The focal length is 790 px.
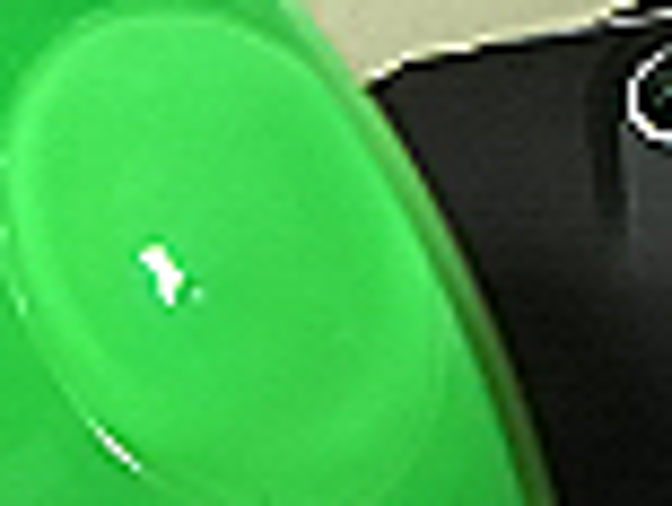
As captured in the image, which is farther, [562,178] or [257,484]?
[562,178]

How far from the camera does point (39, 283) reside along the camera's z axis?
0.628 feet

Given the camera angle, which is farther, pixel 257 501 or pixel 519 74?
pixel 519 74

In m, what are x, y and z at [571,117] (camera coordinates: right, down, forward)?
(0.126, -0.073, 0.421)

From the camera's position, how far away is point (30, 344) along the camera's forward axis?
0.638ft

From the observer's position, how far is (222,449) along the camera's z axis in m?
0.182

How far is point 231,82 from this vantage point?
16.0 cm

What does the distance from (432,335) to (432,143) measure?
0.314 m

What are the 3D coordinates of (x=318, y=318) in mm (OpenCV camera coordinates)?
(-4, 14, 164)

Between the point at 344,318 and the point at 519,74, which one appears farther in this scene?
the point at 519,74

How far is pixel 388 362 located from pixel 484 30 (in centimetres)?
64.8

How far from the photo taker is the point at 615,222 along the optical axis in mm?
406

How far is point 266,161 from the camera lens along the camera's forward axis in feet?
0.527

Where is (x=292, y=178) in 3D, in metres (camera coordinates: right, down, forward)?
(-0.009, -0.015, 0.158)

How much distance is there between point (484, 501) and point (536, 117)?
13.36 inches

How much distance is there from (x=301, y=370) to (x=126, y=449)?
54 mm

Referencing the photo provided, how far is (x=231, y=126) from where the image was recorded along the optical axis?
0.163 m

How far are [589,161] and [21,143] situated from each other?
307 millimetres

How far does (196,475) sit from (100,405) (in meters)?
0.029

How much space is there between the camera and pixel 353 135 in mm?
126

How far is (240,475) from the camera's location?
180 millimetres
